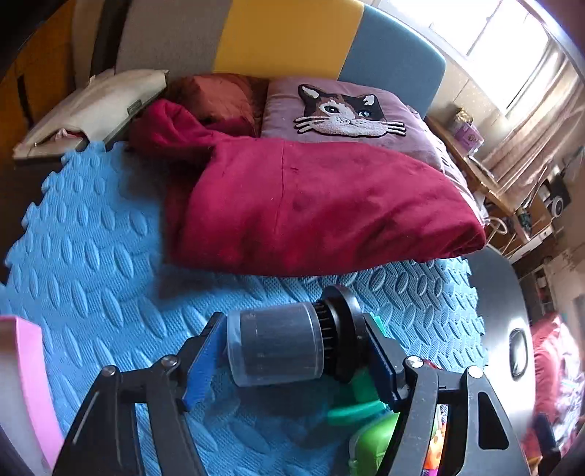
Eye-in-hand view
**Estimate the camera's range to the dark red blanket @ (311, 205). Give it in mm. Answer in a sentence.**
The distance from the camera to the dark red blanket @ (311, 205) comes out to 160 millimetres.

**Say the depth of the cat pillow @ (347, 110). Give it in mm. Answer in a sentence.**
The estimated depth of the cat pillow @ (347, 110) from the camera is 431 millimetres.

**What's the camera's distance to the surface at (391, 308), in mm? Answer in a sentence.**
The range from the camera to the surface at (391, 308) is 180 millimetres.

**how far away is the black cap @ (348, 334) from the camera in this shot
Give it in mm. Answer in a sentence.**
The range from the camera to the black cap @ (348, 334) is 99 millimetres.

